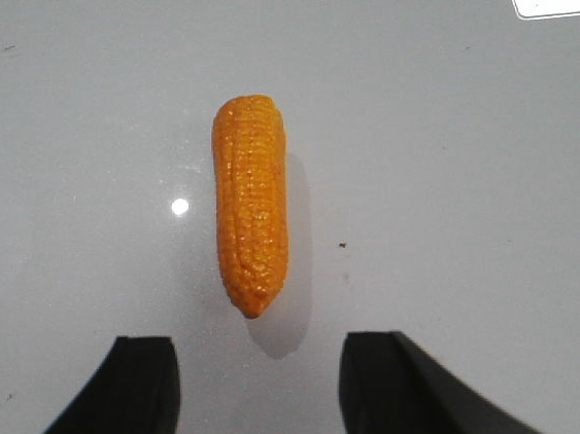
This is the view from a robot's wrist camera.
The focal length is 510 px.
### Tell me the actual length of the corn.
I'd guess 13.1cm.

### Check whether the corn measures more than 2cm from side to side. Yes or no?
Yes

